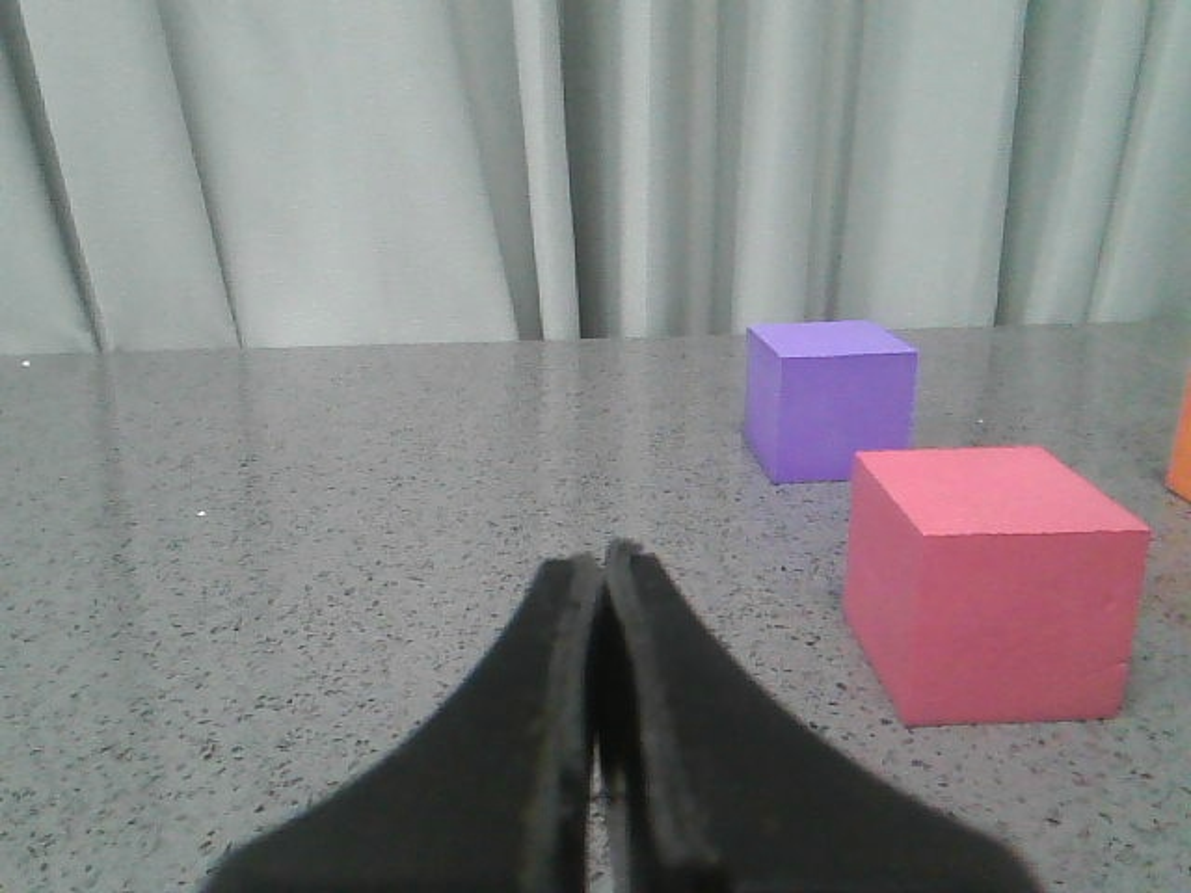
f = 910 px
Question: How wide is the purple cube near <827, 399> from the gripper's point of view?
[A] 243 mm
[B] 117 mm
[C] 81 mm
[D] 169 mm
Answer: [C]

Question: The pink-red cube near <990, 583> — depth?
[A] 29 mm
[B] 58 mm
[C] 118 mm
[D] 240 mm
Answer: [D]

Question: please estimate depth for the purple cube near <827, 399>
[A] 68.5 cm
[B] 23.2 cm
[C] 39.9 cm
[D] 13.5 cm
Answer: [C]

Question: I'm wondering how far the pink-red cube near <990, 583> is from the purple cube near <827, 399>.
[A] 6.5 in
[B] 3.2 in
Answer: [A]

